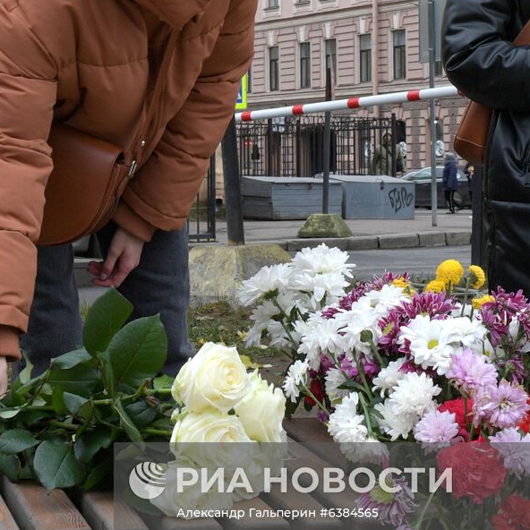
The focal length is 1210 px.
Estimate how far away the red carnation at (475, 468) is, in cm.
170.5
